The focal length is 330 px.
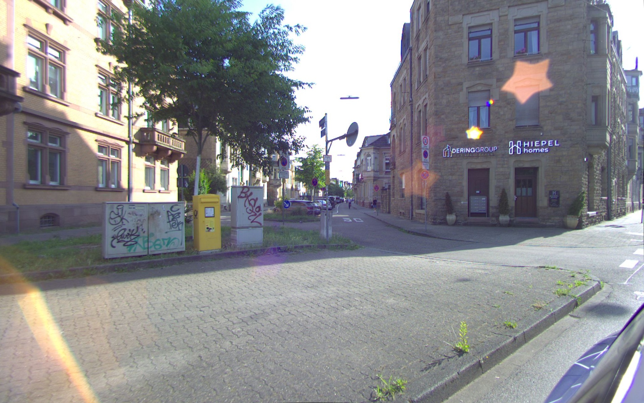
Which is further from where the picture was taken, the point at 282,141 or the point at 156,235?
the point at 282,141

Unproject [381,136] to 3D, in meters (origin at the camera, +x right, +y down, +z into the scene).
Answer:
(10.49, -9.77, 55.12)

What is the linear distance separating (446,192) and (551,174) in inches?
197

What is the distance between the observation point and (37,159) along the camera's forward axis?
14.0 metres

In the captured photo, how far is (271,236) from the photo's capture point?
398 inches

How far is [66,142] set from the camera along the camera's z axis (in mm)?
15252

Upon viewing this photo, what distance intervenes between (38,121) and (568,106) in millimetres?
24256

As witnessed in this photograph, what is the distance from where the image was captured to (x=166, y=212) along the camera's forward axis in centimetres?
684

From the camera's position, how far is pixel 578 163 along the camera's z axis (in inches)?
647

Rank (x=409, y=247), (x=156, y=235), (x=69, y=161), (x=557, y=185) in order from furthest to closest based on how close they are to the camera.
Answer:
(x=557, y=185)
(x=69, y=161)
(x=409, y=247)
(x=156, y=235)

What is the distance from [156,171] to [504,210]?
70.9 ft

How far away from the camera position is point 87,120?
54.3ft

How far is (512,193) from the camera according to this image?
1749 cm

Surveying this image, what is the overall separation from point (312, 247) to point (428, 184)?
13464 mm

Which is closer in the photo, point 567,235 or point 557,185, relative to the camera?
point 567,235

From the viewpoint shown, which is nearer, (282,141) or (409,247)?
(409,247)

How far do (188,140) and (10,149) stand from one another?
2323cm

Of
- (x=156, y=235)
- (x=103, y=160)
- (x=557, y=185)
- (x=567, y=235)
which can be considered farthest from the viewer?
(x=103, y=160)

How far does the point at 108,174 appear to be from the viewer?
18193 millimetres

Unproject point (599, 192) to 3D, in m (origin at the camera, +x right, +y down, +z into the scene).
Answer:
(16.43, -0.29, 19.42)

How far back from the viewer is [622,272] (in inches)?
270

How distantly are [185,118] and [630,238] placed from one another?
1651cm

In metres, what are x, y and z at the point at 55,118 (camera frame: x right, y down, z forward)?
(-11.35, -3.29, 14.40)
